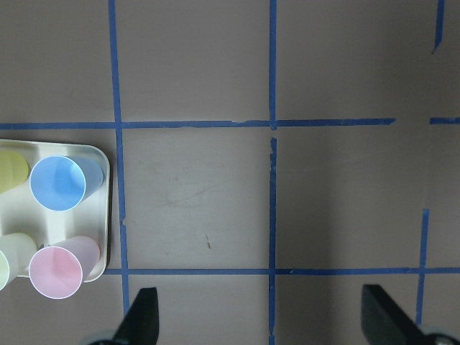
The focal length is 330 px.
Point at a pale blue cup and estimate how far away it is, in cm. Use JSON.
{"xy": [62, 181], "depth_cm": 50.3}
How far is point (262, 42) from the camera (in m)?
0.498
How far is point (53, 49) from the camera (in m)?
0.507
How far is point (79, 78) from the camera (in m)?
0.511
